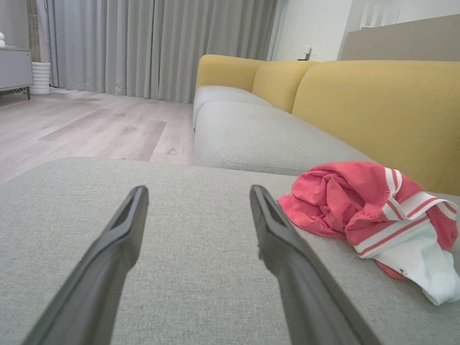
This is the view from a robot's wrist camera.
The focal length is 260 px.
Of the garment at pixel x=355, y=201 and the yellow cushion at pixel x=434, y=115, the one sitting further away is the yellow cushion.
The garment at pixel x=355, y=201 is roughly 9.8 cm across.
